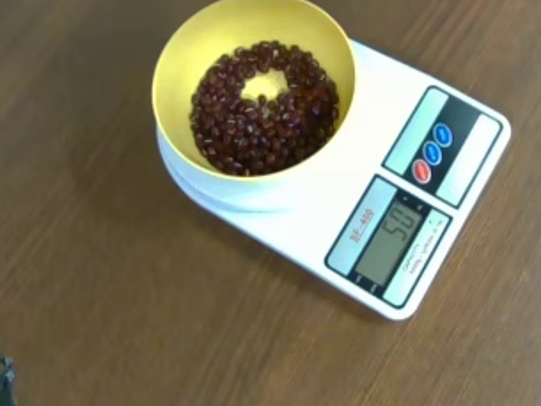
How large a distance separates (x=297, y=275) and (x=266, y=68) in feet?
0.447

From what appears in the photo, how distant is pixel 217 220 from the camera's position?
396 mm

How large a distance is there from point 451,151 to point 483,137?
0.024m

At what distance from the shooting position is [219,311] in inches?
14.84

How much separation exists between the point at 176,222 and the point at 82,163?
8.8cm

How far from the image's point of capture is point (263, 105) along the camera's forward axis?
365 millimetres

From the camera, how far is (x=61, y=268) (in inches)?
15.85

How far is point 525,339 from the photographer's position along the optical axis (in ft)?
1.128

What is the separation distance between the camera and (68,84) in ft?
1.474

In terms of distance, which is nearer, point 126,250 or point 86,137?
point 126,250

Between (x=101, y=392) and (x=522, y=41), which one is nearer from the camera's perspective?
(x=101, y=392)

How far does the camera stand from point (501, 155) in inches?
14.97

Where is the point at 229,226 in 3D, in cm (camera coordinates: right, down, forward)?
(-2.7, 1.6, 39.4)

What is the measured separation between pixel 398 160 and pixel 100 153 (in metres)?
0.215

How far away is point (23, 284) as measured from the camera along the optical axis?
0.403m

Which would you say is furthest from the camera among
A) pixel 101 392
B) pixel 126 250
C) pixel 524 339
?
pixel 126 250

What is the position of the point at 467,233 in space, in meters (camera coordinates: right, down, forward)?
(0.128, 0.019, 0.369)

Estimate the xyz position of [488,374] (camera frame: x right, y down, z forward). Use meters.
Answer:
(0.131, 0.103, 0.341)

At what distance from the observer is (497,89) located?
0.395 m

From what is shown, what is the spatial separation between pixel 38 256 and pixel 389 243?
242mm

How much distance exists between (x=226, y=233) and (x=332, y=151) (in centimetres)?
9.1

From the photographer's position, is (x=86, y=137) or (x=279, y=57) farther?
(x=86, y=137)

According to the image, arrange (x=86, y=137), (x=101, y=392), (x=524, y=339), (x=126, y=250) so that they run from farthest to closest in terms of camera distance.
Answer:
1. (x=86, y=137)
2. (x=126, y=250)
3. (x=101, y=392)
4. (x=524, y=339)
